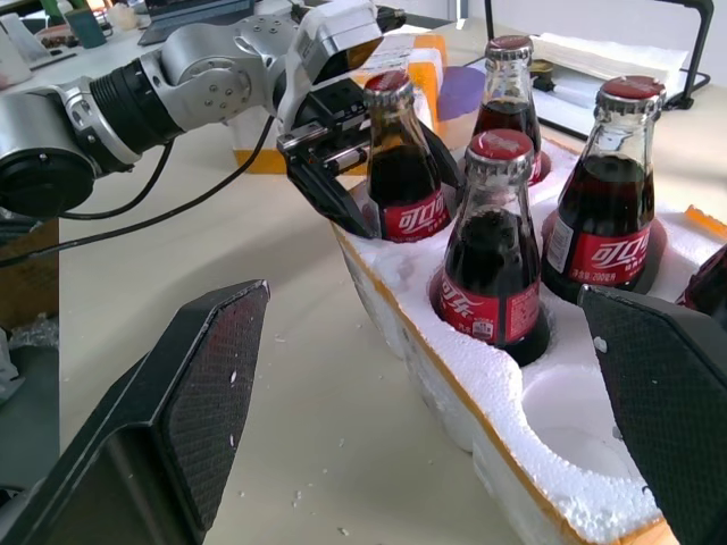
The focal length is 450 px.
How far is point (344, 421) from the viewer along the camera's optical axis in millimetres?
295

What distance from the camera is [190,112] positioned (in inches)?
12.43

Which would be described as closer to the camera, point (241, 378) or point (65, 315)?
point (241, 378)

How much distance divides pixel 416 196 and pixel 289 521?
0.664 feet

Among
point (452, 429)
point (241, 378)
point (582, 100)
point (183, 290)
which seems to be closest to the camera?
point (241, 378)

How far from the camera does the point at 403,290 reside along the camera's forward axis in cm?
24.3

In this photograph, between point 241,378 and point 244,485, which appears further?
point 244,485

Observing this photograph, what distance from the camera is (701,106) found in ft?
1.636

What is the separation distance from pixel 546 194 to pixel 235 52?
0.226m

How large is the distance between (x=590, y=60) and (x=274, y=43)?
412 mm

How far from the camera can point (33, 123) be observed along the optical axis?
284mm

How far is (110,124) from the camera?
30.5 centimetres

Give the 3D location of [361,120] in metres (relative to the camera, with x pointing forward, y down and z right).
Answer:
(0.286, -0.097, 0.001)

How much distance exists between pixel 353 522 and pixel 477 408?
119 mm

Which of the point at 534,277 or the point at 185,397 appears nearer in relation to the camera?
the point at 185,397

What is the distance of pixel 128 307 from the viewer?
0.415m

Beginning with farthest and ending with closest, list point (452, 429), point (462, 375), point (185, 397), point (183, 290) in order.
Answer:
point (183, 290)
point (452, 429)
point (462, 375)
point (185, 397)

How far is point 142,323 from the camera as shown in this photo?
396 mm

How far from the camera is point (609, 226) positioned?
0.221 metres

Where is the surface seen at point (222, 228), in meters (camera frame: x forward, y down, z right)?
(0.476, -0.046, -0.146)

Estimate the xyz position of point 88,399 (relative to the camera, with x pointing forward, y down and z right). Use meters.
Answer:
(0.346, 0.099, -0.212)

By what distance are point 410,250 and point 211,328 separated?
0.202 metres

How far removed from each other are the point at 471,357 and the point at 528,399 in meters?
0.045
